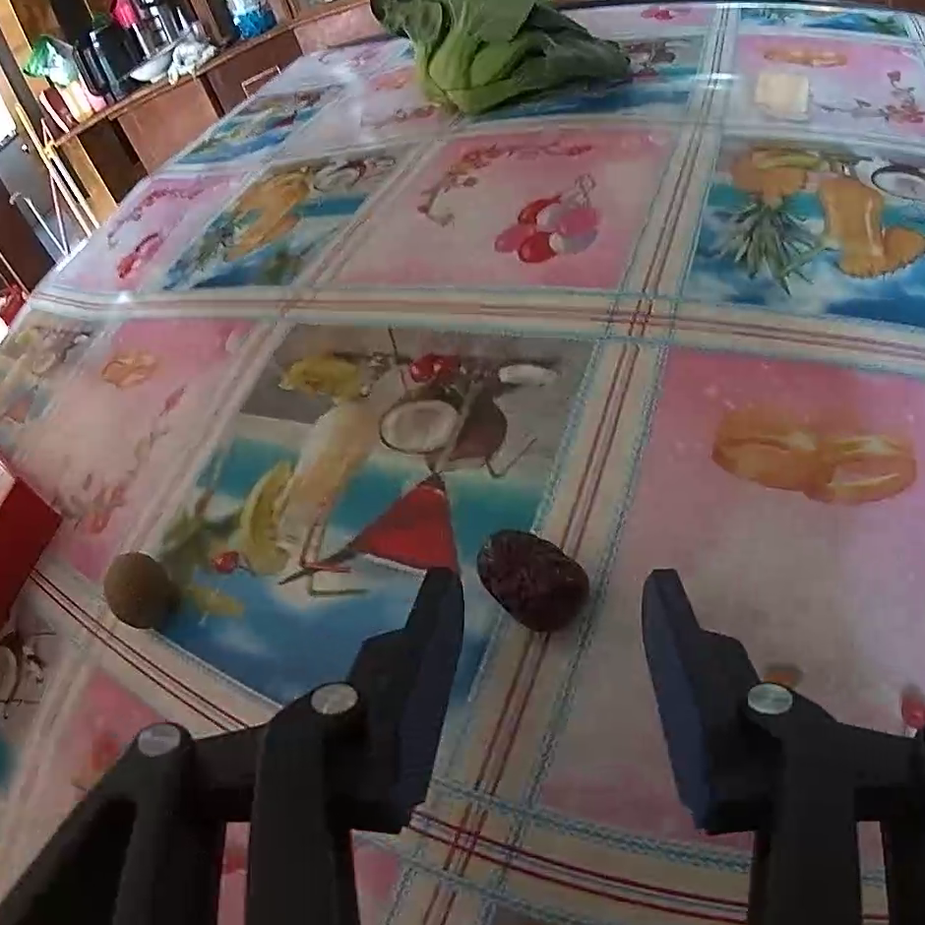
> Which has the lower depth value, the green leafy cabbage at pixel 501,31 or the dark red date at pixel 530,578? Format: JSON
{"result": "dark red date"}
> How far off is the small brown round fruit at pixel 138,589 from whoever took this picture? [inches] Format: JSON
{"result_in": 5.5}
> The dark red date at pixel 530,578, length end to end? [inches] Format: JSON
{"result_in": 1.0}
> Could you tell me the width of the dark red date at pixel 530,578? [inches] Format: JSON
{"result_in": 0.7}
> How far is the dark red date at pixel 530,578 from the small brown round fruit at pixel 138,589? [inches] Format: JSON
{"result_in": 4.6}
